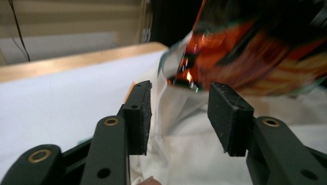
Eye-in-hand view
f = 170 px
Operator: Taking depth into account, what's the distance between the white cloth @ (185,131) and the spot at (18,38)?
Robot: It's about 56.8 inches.
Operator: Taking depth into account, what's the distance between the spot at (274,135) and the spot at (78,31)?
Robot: It's about 63.8 inches.
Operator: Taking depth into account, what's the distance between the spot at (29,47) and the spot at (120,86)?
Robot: It's about 78.5 inches.
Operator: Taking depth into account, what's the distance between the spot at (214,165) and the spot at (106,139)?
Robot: It's about 7.4 inches.
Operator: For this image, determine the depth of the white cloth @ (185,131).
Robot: 9.8 inches from the camera.
